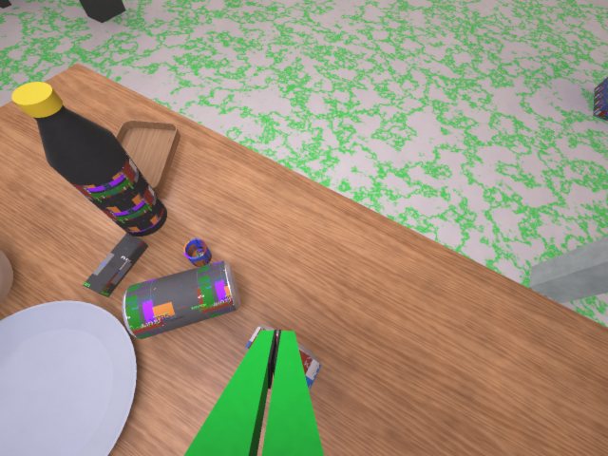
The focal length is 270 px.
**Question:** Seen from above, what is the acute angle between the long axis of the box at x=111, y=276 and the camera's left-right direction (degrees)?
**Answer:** Roughly 67 degrees

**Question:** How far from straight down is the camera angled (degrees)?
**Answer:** Roughly 28 degrees

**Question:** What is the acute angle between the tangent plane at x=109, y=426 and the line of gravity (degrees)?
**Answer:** Roughly 65 degrees

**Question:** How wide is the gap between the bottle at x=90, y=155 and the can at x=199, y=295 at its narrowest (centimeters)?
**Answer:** Roughly 8.9 centimetres

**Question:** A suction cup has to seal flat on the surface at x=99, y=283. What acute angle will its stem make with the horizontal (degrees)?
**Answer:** Roughly 89 degrees

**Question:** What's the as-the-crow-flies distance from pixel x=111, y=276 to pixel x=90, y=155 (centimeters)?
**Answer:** Roughly 16.6 centimetres

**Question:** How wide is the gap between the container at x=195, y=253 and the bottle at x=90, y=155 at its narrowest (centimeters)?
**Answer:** Roughly 6.8 centimetres

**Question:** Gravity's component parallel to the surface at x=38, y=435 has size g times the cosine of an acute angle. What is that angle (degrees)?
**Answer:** Roughly 90 degrees

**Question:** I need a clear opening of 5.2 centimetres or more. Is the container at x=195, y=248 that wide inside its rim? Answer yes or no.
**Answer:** No

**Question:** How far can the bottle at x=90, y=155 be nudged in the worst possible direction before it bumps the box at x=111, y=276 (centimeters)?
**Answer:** Roughly 0.5 centimetres

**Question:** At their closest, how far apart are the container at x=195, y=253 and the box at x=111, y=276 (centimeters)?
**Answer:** Roughly 6.5 centimetres

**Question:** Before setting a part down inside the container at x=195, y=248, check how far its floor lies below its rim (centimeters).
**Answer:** Roughly 3.0 centimetres

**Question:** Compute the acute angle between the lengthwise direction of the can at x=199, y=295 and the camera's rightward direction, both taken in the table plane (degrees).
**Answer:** Roughly 18 degrees

